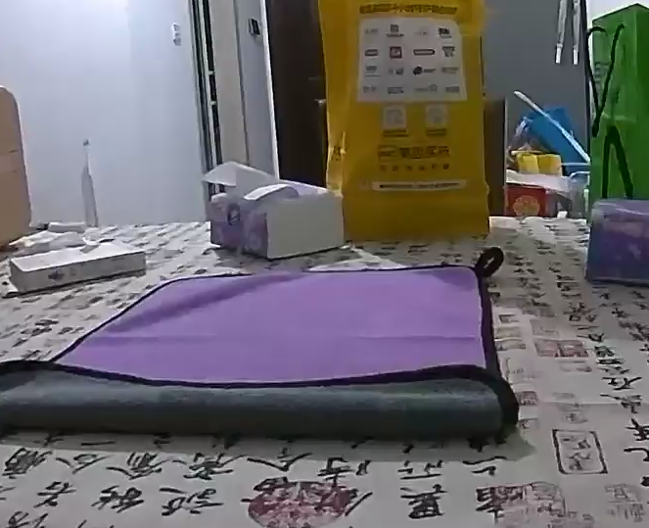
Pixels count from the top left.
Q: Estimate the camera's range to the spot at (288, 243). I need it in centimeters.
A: 74.6 cm.
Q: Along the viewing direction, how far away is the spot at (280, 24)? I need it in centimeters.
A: 489.1 cm.
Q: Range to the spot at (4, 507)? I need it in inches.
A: 11.0 in.
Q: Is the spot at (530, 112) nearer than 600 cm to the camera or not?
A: Yes.
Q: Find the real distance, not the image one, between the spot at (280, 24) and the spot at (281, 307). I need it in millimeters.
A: 4668 mm.
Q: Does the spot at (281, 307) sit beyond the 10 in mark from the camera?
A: Yes.
